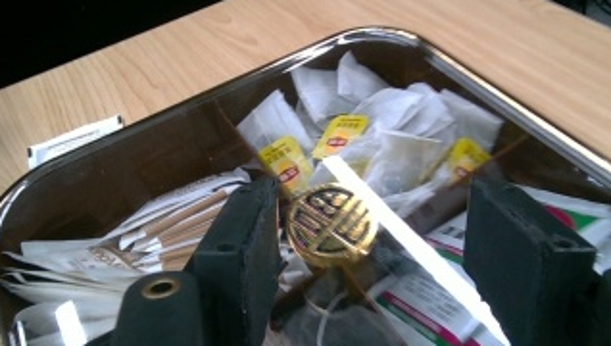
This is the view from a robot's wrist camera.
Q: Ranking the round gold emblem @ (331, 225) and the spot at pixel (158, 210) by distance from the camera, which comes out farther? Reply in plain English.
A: Ranking the round gold emblem @ (331, 225) and the spot at pixel (158, 210) by depth, the farther comes out as the spot at pixel (158, 210).
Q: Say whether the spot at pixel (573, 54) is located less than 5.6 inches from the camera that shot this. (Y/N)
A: N
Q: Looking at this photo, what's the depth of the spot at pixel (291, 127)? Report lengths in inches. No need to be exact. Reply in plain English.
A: From where the picture was taken, the spot at pixel (291, 127) is about 9 inches away.
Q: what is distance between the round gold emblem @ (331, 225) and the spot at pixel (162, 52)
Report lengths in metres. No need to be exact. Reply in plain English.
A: The vector from the round gold emblem @ (331, 225) to the spot at pixel (162, 52) has a length of 0.30 metres.
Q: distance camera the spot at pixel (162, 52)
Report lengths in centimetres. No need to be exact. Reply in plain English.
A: The estimated depth of the spot at pixel (162, 52) from the camera is 39 centimetres.
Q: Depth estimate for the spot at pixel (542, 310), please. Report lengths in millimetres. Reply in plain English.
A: From where the picture was taken, the spot at pixel (542, 310) is about 69 millimetres away.
